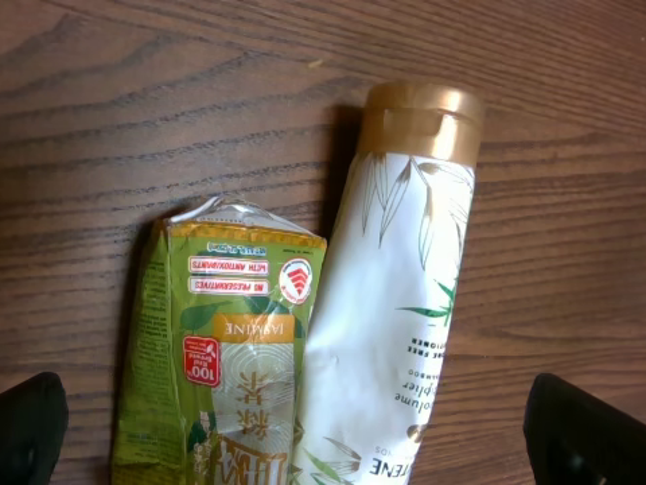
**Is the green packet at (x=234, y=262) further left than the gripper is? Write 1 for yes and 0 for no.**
1

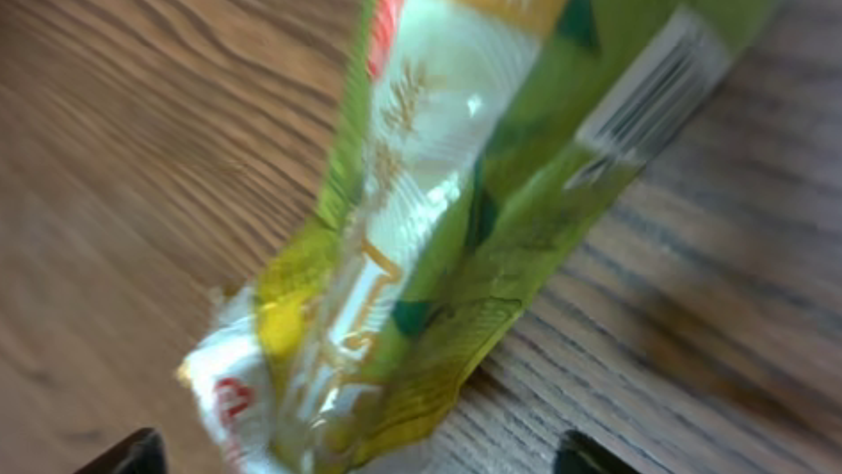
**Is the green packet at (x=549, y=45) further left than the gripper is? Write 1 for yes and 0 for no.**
0

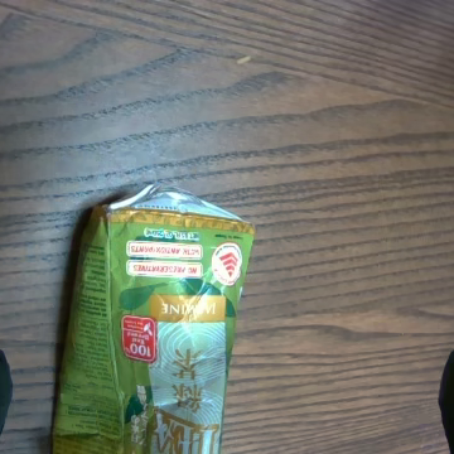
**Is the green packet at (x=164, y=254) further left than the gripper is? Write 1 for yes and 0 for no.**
1

